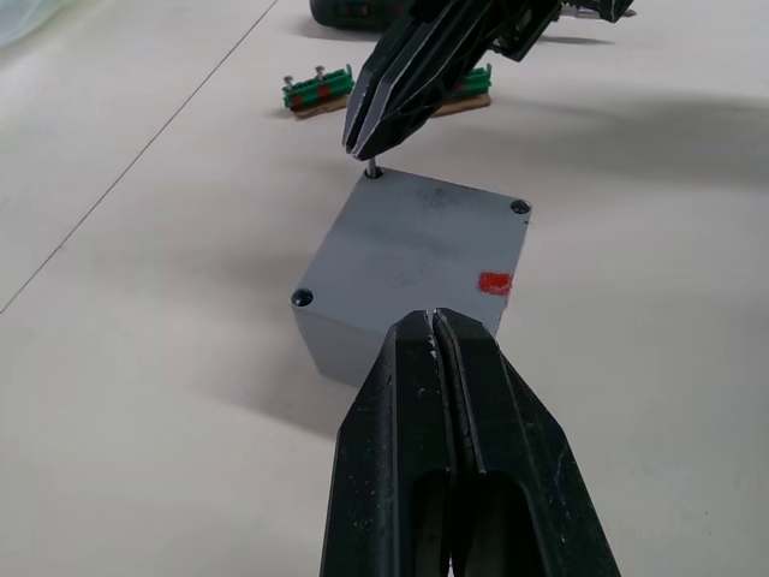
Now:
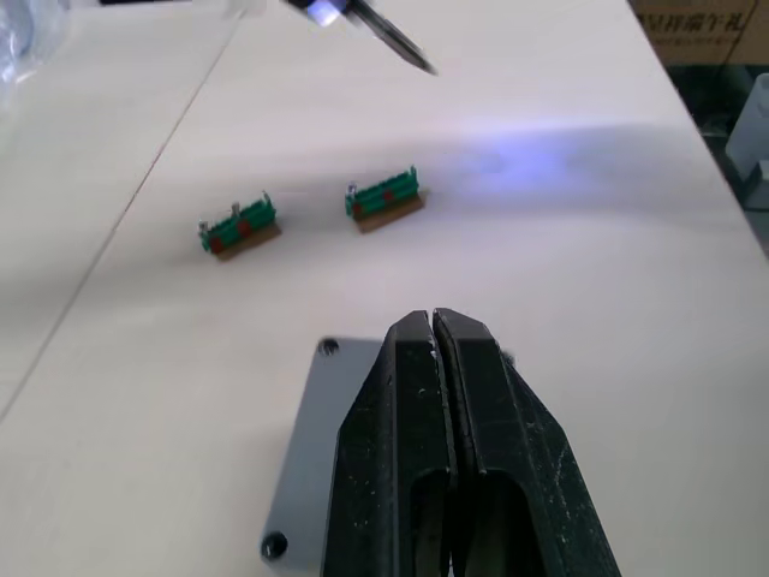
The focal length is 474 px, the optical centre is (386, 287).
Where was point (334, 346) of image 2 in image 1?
[383, 174]
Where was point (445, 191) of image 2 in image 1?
[515, 95]
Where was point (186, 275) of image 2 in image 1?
[265, 124]
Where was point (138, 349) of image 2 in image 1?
[214, 174]
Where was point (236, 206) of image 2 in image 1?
[320, 69]
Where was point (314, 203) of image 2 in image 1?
hidden
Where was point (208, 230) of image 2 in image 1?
[292, 85]
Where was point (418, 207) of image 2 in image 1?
[486, 103]
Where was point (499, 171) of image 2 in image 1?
[572, 86]
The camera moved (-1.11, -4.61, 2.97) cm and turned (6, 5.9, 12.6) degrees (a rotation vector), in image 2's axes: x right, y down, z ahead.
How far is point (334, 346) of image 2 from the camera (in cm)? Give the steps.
Match in image 1: (383, 174)
Lens distortion: small
With the camera's turn undone = (383, 174) rotated by (-6, -5.9, -12.6) degrees = (316, 233)
Parallax in y = 233 − 346 = -113 px
Pixels from centre = 233 − 287 = -54 px
Depth = (focal length × move down − pixels from centre × move ahead) / parallax = (474 × (-4.61) − (-54) × 2.97) / (-113) = (-2185.14 − (-160.38)) / (-113) = -2024.76 / (-113) = 17.9 cm
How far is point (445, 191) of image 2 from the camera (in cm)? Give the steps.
Match in image 1: (515, 95)
Lens distortion: small
With the camera's turn undone = (515, 95) rotated by (-6, -5.9, -12.6) degrees = (423, 136)
Parallax in y = 136 − 191 = -55 px
Pixels from centre = 136 − 287 = -151 px
Depth = (focal length × move down − pixels from centre × move ahead) / parallax = (474 × (-4.61) − (-151) × 2.97) / (-55) = (-2185.14 − (-448.47)) / (-55) = -1736.67 / (-55) = 31.6 cm
